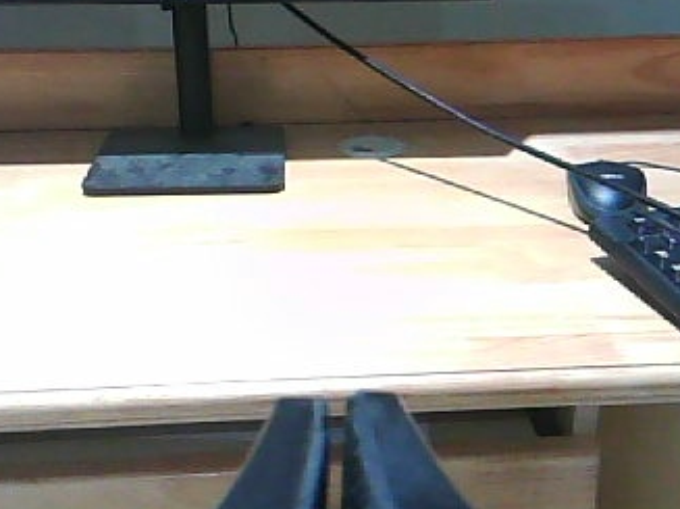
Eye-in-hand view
Question: Is pixel (x=362, y=48) farther from the camera than pixel (x=61, y=229)? Return a boolean.
Answer: true

Question: In this photo, does pixel (x=67, y=414) lie less than 0.3 metres from the point the shot was taken from? Return a boolean.
Answer: false

Question: Tell me the distance from the viewpoint to pixel (x=581, y=109). Use m.
Answer: 1.119

